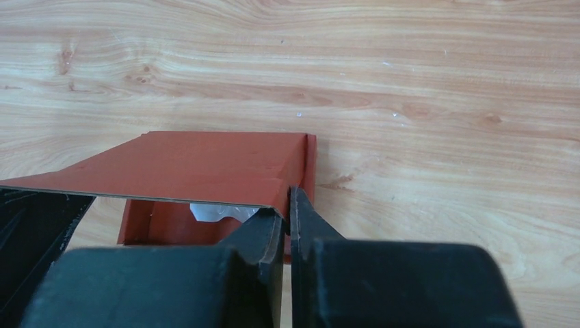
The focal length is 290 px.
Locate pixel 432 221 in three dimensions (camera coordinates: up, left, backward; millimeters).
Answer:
(-39, -95, -191)

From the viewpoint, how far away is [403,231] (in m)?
0.19

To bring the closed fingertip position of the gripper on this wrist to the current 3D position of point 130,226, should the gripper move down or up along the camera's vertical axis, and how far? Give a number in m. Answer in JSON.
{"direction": "down", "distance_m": 0.028}

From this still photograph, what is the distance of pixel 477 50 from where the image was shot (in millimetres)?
207

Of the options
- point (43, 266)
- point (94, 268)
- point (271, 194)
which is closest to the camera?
point (94, 268)

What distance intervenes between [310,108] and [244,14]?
105 millimetres

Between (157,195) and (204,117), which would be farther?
(204,117)

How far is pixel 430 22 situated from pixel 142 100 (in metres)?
0.24

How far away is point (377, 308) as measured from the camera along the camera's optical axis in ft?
0.10

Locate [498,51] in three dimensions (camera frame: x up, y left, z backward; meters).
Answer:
(0.078, -0.148, -0.204)

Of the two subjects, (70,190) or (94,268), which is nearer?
(94,268)

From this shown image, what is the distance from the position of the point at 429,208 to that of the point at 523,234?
0.06 m

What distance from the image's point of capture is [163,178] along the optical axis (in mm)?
129

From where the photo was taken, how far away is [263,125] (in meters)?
0.23

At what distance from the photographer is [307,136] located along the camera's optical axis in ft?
0.70

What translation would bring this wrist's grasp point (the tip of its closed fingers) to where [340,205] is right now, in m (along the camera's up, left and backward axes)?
(-0.012, -0.043, -0.055)

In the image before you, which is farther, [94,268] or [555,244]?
[555,244]

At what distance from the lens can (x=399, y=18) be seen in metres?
0.22

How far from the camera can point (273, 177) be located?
0.13 metres

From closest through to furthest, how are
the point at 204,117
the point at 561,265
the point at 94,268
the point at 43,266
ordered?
1. the point at 94,268
2. the point at 43,266
3. the point at 561,265
4. the point at 204,117

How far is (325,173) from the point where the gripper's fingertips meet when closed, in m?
0.07

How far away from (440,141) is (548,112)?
6.9 centimetres

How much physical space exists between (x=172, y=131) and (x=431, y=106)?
0.654 ft

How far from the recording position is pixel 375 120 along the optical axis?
0.21 metres

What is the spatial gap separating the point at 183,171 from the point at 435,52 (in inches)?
7.58

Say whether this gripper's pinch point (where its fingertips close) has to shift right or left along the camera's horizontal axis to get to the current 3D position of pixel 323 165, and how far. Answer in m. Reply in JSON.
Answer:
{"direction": "right", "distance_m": 0.033}

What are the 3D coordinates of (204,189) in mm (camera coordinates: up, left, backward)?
(-11, 33, -115)
